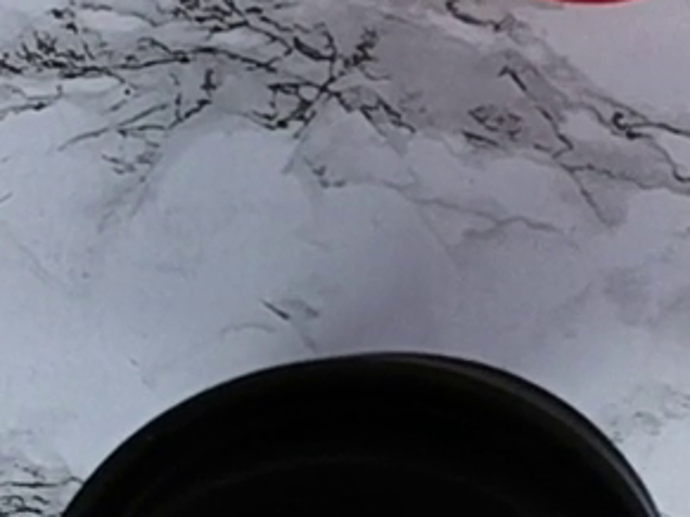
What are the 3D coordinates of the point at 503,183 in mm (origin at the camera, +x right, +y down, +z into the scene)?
(42, -20, 212)

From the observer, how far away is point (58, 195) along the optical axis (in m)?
0.21

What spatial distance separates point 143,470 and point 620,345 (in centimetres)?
14.9

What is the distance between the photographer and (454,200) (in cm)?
21.1

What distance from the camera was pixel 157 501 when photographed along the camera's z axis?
0.10 metres

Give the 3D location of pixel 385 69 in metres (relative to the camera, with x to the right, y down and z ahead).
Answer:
(0.011, -0.050, 0.212)

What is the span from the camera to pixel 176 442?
3.97 inches

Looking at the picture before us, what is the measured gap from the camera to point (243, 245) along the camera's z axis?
0.686 feet

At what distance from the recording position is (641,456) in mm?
209

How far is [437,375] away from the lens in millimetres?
101

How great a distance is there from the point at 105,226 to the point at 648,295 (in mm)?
146

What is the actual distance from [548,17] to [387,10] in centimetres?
4.4

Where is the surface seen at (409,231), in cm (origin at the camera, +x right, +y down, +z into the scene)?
(1.6, -0.7, 21.0)

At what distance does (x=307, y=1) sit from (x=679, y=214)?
11.7cm

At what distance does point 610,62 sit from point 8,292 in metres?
0.17

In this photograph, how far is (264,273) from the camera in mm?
209

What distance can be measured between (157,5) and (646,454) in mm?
180

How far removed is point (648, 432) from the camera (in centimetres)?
21.0
